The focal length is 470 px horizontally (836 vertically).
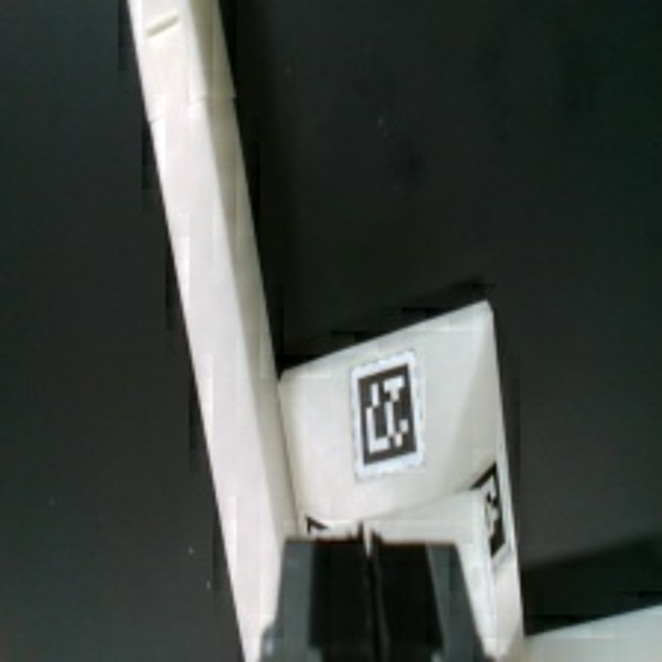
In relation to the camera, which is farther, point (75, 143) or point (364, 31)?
point (75, 143)

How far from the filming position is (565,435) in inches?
7.36

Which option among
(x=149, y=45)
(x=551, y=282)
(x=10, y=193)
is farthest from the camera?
(x=10, y=193)

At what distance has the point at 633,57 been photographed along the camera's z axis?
16.6cm

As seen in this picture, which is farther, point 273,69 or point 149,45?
point 273,69

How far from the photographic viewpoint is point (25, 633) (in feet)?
0.77

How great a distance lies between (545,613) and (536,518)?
0.03 meters

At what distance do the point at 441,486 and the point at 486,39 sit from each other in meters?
0.09

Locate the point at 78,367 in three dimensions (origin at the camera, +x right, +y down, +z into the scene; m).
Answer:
(-0.116, 0.011, 0.210)

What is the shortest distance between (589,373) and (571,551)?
0.04m

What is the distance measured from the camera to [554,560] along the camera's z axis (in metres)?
0.20

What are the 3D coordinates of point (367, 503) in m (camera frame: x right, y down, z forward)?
(0.012, 0.036, 0.169)

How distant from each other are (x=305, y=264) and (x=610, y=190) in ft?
0.38

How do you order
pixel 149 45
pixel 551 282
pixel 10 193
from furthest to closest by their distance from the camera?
pixel 10 193, pixel 551 282, pixel 149 45

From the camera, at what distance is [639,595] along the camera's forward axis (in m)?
0.19

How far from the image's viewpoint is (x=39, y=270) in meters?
0.21

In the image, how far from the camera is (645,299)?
176mm

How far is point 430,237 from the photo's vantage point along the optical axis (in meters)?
0.18

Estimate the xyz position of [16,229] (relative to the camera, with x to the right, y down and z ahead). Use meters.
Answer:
(-0.140, -0.024, 0.205)

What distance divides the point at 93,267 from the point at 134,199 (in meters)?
0.03

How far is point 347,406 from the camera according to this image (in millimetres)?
173

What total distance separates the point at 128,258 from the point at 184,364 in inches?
1.36
